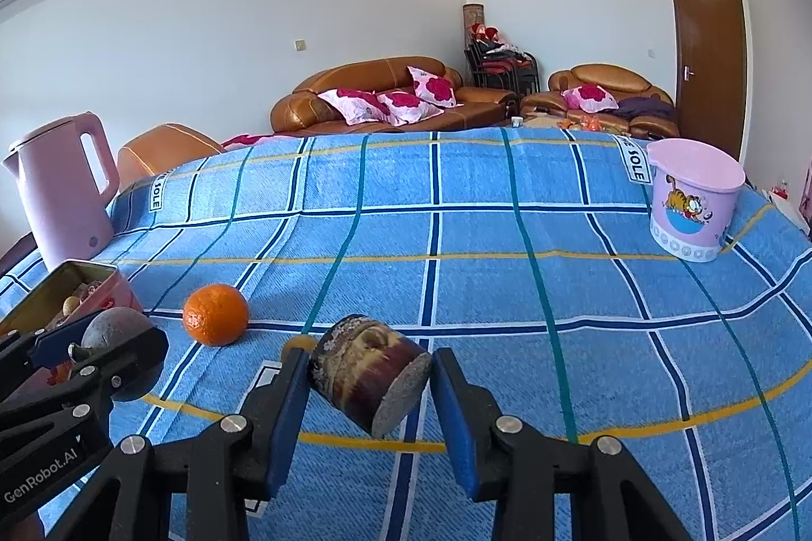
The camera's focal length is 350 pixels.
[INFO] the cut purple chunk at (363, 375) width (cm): 3.9
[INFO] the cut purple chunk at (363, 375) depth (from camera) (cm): 10.0
